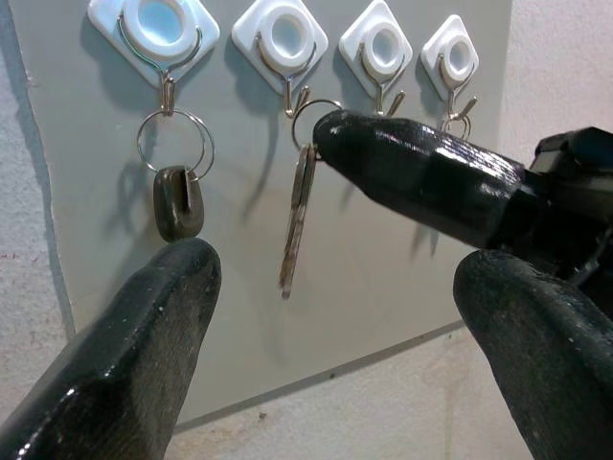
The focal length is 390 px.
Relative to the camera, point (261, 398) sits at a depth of 22.1 centimetres.
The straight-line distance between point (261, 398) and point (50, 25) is 19.9 centimetres.
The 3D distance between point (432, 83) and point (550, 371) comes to 20.6 centimetres.
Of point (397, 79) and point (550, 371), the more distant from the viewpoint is point (397, 79).
